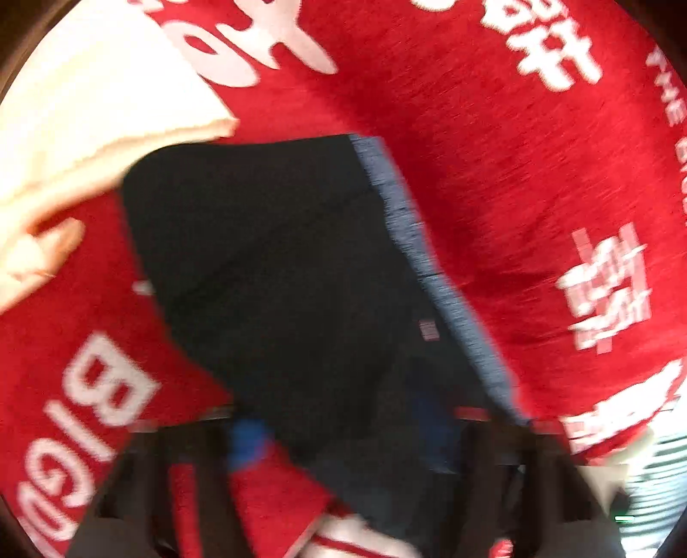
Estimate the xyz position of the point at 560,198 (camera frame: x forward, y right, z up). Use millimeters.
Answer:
(172, 196, 86)

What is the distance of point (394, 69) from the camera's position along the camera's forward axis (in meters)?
0.158

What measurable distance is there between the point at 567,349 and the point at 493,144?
27.3cm

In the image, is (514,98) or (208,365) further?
(514,98)

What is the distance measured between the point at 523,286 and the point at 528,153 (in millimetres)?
140

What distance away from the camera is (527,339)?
11.05 inches

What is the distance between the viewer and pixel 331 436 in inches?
4.58

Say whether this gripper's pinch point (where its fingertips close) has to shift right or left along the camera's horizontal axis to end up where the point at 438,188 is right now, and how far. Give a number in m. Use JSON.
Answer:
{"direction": "right", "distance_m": 0.084}

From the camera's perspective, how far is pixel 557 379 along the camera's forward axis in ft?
0.961

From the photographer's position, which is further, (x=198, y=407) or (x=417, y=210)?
(x=417, y=210)

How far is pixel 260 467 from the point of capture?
106 mm

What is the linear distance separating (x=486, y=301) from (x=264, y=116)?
28.7 cm

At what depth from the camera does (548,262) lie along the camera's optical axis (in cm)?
20.9

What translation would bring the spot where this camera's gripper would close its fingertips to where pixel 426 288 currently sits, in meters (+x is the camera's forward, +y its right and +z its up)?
(0.058, 0.059, 0.038)

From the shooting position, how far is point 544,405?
1.144 ft

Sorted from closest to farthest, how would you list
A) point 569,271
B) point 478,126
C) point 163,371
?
point 163,371
point 478,126
point 569,271

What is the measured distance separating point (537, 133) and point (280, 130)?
8.06 inches

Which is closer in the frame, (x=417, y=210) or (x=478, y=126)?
(x=478, y=126)

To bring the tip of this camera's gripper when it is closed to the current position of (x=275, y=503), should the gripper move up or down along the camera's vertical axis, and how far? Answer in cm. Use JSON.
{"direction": "down", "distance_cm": 7.7}

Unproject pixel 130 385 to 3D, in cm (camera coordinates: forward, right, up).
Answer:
(7.5, -8.5, -3.7)

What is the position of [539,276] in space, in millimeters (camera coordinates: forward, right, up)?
(222, 200, 17)

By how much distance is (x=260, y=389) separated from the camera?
0.109 metres

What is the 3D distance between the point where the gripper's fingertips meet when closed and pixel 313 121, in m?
0.174

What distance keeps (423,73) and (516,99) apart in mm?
79

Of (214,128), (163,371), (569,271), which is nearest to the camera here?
(163,371)

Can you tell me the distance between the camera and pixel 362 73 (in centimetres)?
17.1

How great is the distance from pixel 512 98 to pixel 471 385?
0.813ft
